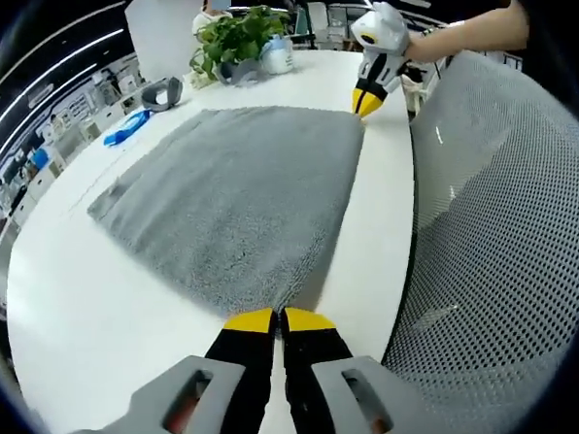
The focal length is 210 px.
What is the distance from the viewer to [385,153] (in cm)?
24.5

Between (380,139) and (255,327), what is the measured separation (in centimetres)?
28.9

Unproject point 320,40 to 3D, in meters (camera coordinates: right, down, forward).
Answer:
(0.496, -2.759, 2.301)

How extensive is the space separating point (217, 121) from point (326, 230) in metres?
0.319

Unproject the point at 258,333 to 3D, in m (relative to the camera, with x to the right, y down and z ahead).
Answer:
(-0.013, 0.051, 0.079)

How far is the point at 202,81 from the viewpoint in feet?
1.983

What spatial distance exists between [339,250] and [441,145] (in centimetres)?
20.8

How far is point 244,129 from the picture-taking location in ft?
1.021

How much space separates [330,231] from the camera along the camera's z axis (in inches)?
6.86

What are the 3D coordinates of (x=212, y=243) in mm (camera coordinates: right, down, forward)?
(-69, 23, 174)

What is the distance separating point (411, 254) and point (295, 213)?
0.114m

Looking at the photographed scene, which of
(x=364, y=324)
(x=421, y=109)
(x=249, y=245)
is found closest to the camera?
(x=364, y=324)

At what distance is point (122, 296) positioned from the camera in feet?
0.462

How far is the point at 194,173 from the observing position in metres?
0.247

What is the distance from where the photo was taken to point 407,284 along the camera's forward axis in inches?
5.59

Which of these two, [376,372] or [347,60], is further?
[347,60]

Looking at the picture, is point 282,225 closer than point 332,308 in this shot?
No

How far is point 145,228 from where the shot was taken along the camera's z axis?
0.190 metres

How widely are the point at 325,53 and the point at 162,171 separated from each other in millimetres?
1396

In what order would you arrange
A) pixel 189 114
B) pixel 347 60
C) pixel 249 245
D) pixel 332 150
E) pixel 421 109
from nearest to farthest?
1. pixel 249 245
2. pixel 332 150
3. pixel 421 109
4. pixel 189 114
5. pixel 347 60

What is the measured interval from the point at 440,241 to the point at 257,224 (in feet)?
0.556

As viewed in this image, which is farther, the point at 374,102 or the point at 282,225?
the point at 374,102

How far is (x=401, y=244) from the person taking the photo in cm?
16.0
